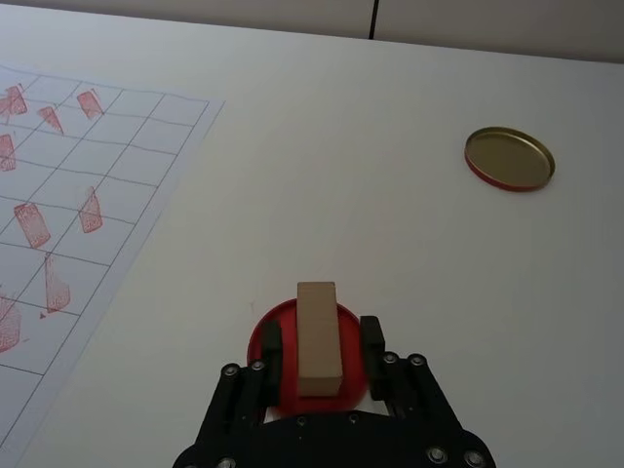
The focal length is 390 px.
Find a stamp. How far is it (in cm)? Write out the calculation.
Pixel: (318, 343)
Edge pixels: (318, 281), (320, 396)
Apparent size = sqrt((320 - 318)^2 + (396 - 281)^2) = 115 px
Real size ≈ 4.8 cm
Depth = focal length * real size / apparent size = 390 * 4.8 / 115 = 16.3 cm
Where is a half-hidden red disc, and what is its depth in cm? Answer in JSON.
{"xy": [349, 326], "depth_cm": 20.7}
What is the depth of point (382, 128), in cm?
30.7
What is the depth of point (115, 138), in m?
0.288
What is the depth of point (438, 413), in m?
0.128
